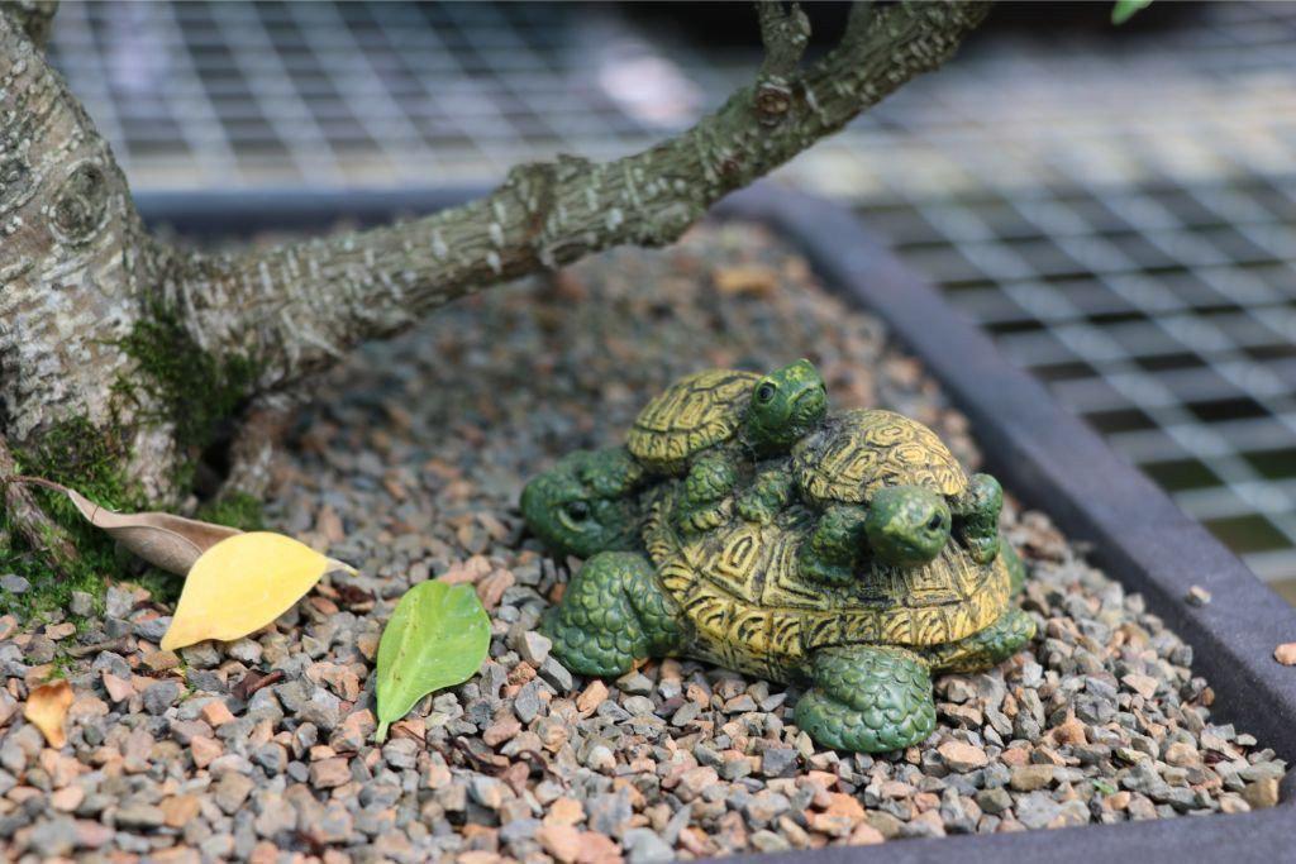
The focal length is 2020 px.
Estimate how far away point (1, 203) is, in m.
0.305
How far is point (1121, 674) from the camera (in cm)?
32.2
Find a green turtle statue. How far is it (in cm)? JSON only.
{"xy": [785, 612], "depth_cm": 30.2}
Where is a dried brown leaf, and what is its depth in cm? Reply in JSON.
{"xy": [147, 529], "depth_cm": 31.1}
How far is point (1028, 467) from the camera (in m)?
0.379
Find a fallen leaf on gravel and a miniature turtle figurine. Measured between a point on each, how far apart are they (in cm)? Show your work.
Fallen leaf on gravel: at (244, 587), depth: about 30.5 cm
Miniature turtle figurine: at (618, 505), depth: about 32.9 cm
Gap across the image: about 5.7 cm
Depth gap = 32.9 - 30.5 = 2.4 cm
Total distance = sqrt(gap across the image^2 + depth gap^2) = sqrt(5.7^2 + 2.4^2) = 6.2 cm
